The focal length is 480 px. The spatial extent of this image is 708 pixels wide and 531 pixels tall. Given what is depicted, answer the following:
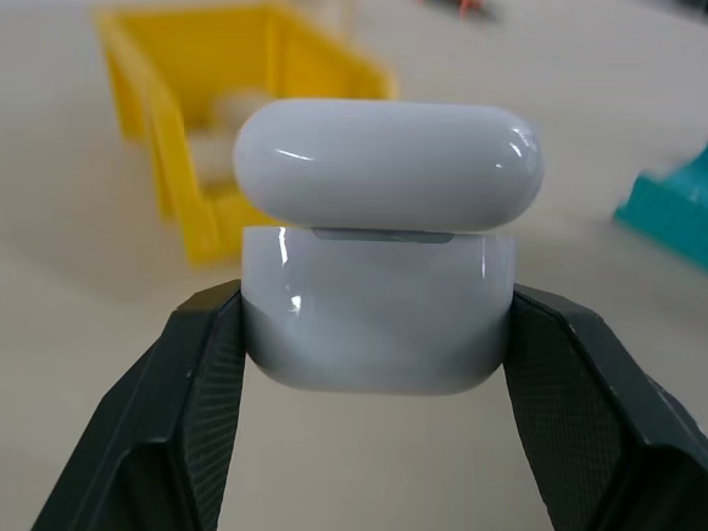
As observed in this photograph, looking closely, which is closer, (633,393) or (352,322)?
(633,393)

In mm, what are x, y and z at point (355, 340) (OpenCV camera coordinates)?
(0, 14, 86)

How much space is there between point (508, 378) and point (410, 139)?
49mm

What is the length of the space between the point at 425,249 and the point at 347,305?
0.056 ft

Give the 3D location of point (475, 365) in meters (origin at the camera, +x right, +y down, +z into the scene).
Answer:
(0.022, 0.018, 0.087)

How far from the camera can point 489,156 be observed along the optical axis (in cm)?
7.7

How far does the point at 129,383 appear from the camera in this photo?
0.210 feet

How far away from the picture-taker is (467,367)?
8.6cm

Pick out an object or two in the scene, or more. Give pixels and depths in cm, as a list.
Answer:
- case [380, 272]: 8.6 cm

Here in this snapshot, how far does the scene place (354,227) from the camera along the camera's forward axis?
85 mm

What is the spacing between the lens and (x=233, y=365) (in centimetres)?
8.2

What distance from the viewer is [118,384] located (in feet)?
0.210

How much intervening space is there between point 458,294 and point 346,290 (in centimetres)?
2.0

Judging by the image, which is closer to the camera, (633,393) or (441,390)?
(633,393)

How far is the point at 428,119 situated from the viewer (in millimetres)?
79

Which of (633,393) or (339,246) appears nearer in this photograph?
(633,393)

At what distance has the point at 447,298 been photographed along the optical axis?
86mm

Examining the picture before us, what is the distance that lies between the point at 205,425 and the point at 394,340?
35 mm
